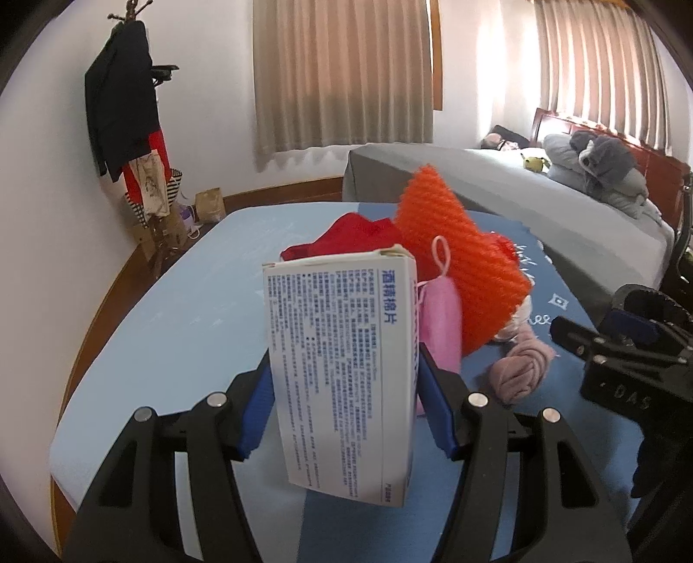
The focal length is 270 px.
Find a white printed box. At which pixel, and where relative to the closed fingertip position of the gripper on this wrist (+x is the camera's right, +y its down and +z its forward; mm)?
[341, 367], offset (-2, -6, -42)

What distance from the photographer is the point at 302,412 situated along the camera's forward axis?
9.5 cm

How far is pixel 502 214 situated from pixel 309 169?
174.9 cm

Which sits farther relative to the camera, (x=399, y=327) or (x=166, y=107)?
(x=166, y=107)

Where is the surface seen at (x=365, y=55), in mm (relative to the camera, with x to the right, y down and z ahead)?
(134, -1821, 1530)

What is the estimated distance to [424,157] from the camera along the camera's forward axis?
121.9 cm

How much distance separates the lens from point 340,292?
8.9 centimetres

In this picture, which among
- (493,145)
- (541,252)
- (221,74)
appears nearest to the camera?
(541,252)

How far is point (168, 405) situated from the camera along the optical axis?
0.17m

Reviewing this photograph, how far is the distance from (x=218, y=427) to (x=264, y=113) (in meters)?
2.07

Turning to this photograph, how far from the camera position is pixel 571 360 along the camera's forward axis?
0.595ft

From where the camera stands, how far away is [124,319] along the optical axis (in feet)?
0.81

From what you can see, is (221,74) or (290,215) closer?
(290,215)

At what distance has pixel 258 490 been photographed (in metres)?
0.12

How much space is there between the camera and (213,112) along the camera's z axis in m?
1.49

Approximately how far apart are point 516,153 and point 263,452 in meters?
2.57

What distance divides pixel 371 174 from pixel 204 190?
1.36 metres

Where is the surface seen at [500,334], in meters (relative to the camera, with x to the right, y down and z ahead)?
(0.133, 0.044, 0.203)
